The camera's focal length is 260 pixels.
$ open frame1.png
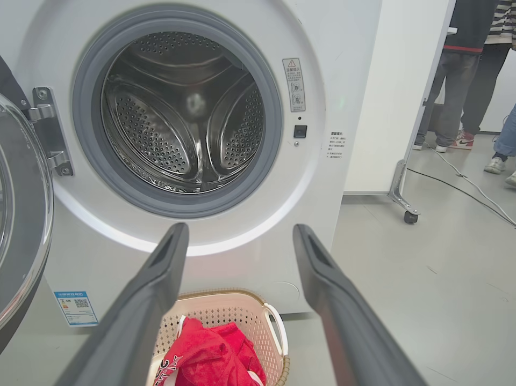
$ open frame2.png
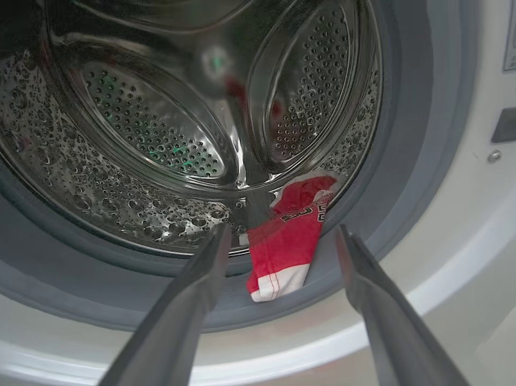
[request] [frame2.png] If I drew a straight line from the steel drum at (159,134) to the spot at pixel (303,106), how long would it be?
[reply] 0.267 m
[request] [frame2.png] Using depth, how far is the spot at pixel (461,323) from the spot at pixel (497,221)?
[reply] 0.135 m
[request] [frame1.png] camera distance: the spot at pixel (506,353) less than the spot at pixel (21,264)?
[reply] no
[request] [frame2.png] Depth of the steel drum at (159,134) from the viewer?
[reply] 0.499 m
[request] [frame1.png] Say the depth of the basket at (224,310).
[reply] 0.531 m
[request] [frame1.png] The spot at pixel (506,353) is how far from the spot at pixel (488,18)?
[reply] 2.281 m
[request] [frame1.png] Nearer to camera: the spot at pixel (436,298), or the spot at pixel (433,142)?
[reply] the spot at pixel (436,298)
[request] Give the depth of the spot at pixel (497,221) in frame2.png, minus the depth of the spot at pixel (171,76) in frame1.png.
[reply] -0.508 m
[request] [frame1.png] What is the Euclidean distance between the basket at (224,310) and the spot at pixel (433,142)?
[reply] 2.492 m
